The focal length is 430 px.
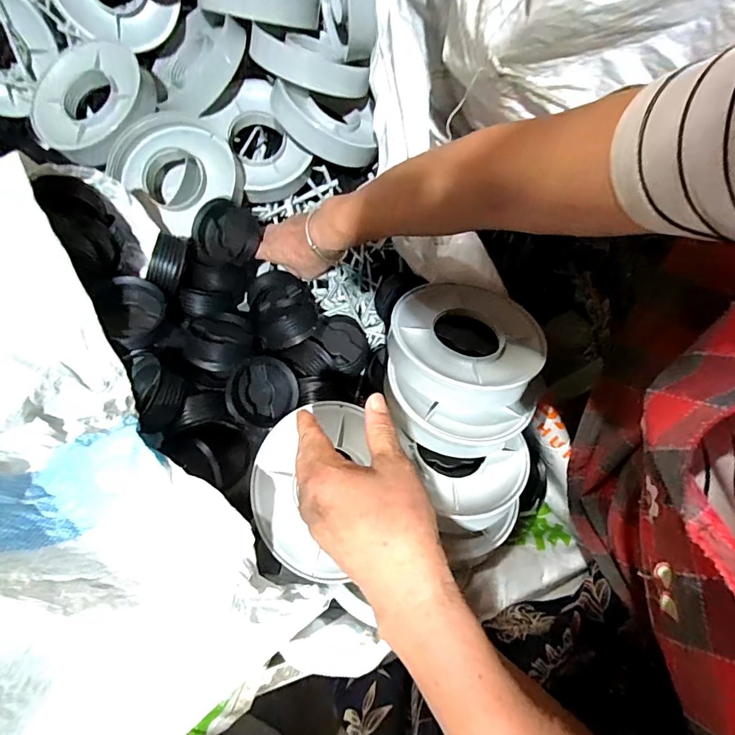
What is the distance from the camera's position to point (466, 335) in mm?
449

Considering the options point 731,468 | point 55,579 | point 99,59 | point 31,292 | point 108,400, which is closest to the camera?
point 731,468

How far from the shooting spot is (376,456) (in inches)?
10.57

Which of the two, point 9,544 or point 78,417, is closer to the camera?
point 9,544

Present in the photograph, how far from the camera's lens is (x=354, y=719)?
396 millimetres

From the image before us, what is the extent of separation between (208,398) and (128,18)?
21.02 inches

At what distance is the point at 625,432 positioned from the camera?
1.322 ft

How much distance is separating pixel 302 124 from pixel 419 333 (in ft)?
1.01

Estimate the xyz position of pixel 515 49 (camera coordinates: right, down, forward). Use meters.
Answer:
(0.134, -0.288, 0.391)

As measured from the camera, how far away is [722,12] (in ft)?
1.16

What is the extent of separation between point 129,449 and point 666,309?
0.45 m

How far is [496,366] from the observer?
0.42 metres

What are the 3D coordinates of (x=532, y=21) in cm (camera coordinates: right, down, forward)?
(13.9, -29.1, 36.2)

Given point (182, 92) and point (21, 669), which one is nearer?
point (21, 669)

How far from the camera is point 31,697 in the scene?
11.90 inches

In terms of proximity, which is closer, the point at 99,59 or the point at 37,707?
the point at 37,707

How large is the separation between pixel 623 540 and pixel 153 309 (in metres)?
0.51

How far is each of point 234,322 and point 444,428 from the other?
0.27 metres

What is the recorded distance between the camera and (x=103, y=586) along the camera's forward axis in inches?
12.17

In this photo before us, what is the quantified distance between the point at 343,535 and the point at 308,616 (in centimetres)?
28.5

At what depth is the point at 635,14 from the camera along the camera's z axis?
1.180 feet

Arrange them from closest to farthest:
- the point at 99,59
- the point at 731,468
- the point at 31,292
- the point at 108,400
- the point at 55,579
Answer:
the point at 731,468, the point at 55,579, the point at 31,292, the point at 108,400, the point at 99,59

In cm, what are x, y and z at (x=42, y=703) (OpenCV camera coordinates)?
(-23.2, 24.0, 30.9)
